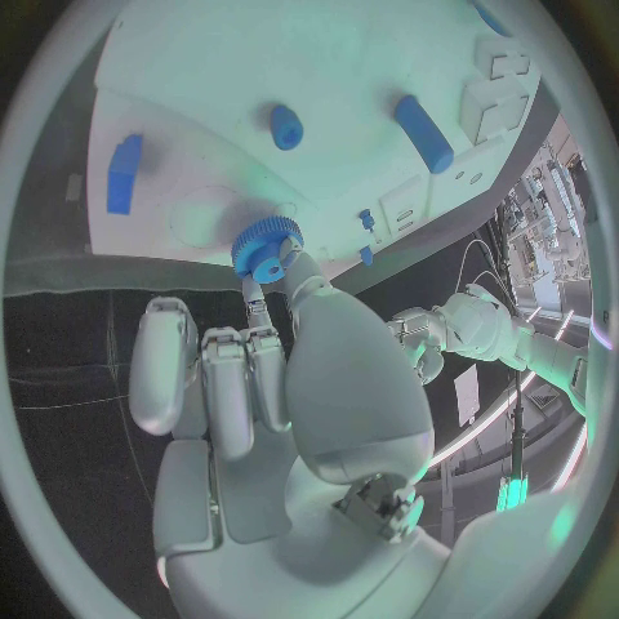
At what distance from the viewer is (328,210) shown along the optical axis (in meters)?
0.165

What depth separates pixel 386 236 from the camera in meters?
0.278

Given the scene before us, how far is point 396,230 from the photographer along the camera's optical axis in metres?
0.242

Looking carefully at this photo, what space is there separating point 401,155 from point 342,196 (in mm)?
64

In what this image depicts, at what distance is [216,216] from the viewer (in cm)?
11.8

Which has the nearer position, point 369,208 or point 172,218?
point 172,218

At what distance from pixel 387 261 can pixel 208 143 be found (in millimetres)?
466

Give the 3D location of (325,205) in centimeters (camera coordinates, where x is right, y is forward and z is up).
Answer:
(2.1, 15.6, 7.9)

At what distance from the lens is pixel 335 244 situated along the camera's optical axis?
24.4 centimetres

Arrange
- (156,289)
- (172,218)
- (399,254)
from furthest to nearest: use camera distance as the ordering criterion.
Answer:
(399,254), (156,289), (172,218)

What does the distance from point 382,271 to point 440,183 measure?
1.322 feet

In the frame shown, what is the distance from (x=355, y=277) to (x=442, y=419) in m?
1.088

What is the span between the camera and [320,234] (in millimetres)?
202

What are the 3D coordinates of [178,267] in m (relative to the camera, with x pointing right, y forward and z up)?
(-0.132, 0.154, 0.034)

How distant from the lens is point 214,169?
0.276 ft

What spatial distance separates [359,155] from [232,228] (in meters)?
0.111

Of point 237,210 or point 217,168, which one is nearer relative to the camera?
point 217,168

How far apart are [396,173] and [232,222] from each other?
158mm

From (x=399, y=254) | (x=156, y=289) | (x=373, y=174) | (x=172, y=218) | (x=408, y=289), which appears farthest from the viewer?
(x=408, y=289)

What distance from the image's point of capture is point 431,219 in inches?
10.19

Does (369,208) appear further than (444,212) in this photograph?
No

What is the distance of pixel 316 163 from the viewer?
0.317 feet

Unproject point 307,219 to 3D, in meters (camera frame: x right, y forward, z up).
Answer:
(0.004, 0.168, 0.072)
